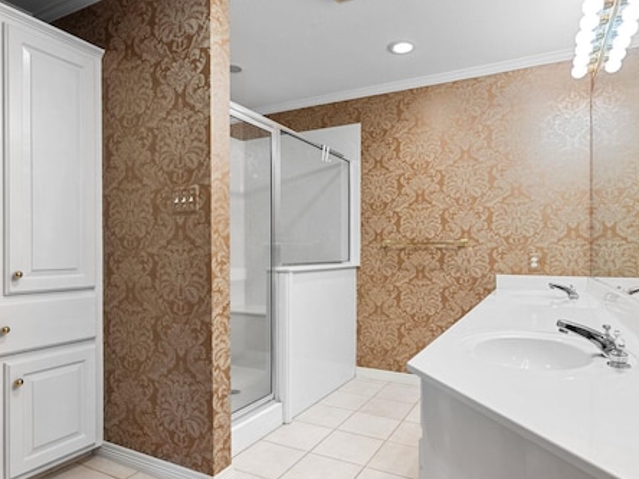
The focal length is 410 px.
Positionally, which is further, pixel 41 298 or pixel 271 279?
pixel 271 279

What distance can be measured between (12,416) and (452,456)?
69.4 inches

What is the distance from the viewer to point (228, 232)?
1.82 m

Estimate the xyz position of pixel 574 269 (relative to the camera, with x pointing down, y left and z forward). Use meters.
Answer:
(0.20, -1.66, 2.63)

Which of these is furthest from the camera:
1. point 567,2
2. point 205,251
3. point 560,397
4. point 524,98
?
point 524,98

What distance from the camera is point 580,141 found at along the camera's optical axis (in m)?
2.66

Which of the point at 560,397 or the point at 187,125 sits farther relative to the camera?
the point at 187,125

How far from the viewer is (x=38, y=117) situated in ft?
5.90

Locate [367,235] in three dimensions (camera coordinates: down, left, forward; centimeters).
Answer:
(-3, -39, 335)

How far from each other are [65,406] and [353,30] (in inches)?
98.3

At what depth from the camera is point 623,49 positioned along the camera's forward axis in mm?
1666

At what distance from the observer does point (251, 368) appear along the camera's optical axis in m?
2.44

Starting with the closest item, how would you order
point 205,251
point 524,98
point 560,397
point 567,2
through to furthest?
point 560,397 < point 205,251 < point 567,2 < point 524,98

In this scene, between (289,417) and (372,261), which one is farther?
(372,261)

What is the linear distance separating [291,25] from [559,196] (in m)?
2.00

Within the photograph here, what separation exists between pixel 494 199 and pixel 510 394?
7.87 feet

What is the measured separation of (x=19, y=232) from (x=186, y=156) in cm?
75

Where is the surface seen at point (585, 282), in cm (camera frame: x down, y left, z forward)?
(28, -168, 256)

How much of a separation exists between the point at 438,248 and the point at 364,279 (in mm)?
652

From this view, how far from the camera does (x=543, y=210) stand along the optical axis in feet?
8.99

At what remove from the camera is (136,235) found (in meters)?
1.93

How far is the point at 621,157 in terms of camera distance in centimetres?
171

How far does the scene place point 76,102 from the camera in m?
1.96
